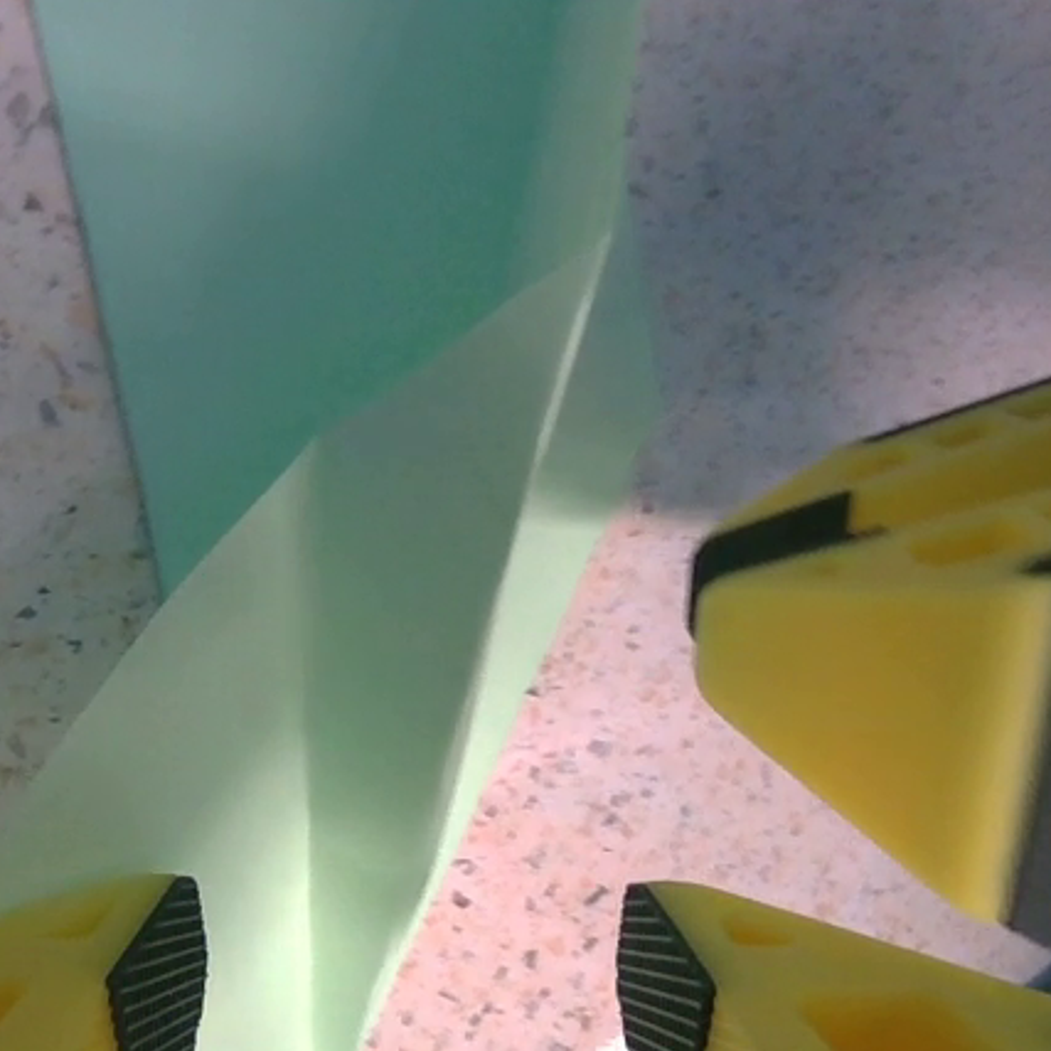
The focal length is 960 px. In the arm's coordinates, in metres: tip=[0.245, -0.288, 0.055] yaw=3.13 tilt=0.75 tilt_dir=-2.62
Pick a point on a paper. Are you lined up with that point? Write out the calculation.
Paper: pixel (296, 732)
Going straight down, the gripper lands at: (212, 803)
Error right in the image ≈ 0.014 m
Error up in the image ≈ 0.007 m
Image right, in the arm's axes = (cos(yaw), sin(yaw)) = (cos(3.13), sin(3.13)) = (-1.000, 0.012)
Image up, in the arm's axes = (-sin(yaw), cos(yaw)) = (-0.012, -1.000)
Move = error right × image right + error up × image up = 0.014 × (-1.000, 0.012) + 0.007 × (-0.012, -1.000) = (-0.014, -0.007) m
Goal = tip + move = (0.245, -0.288) + (-0.014, -0.007) = (0.231, -0.295) m
Length of the move = √((-0.014)² + (-0.007)²) = 0.016 m
Lined up (within 0.02 m)? 0.016 < 0.02, so yes
